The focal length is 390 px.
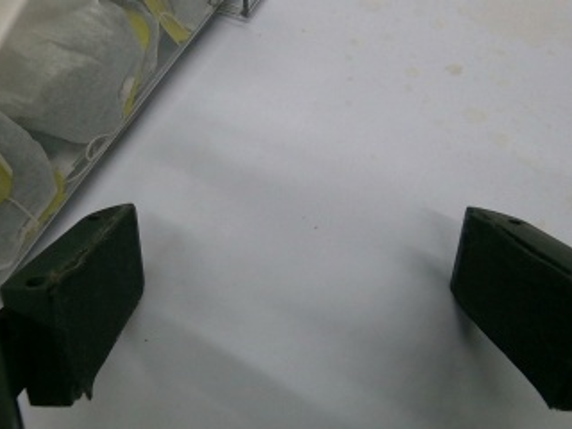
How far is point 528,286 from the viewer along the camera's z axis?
72 mm

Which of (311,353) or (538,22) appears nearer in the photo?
(311,353)

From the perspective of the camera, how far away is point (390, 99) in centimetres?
13.2

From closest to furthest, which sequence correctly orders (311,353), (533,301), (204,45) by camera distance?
(533,301)
(311,353)
(204,45)

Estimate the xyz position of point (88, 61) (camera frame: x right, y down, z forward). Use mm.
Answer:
(-48, -37, 92)

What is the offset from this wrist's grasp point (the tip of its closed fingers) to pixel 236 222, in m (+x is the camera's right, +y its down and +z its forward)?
(-0.017, -0.004, -0.005)

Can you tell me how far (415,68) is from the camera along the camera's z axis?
140mm

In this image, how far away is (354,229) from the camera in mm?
110

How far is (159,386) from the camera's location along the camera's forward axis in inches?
3.47

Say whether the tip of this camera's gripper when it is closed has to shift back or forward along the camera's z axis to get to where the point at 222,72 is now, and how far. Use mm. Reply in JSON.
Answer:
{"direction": "forward", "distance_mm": 21}

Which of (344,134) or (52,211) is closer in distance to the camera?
(52,211)

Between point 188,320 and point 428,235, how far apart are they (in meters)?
0.07

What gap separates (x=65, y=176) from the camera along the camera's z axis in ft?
0.32

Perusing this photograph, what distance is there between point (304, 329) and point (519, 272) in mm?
48

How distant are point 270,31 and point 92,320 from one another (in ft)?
0.39

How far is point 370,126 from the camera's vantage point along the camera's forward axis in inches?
4.98

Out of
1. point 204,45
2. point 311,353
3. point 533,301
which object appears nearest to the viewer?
point 533,301

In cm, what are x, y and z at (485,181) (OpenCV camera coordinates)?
(6.0, -1.0, 12.0)

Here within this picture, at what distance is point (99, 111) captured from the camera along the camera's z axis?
101 mm

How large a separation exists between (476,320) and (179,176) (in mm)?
87

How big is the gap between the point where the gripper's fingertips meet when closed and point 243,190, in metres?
0.02

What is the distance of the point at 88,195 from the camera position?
0.11 metres

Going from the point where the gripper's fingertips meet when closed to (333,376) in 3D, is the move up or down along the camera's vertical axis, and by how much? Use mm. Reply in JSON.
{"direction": "down", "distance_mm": 32}

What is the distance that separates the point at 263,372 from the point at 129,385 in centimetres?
3.1

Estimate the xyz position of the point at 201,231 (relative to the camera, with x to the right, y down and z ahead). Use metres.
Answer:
(-0.023, 0.005, 0.106)

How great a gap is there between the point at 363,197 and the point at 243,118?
4.6 centimetres

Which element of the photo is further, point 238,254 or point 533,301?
point 238,254
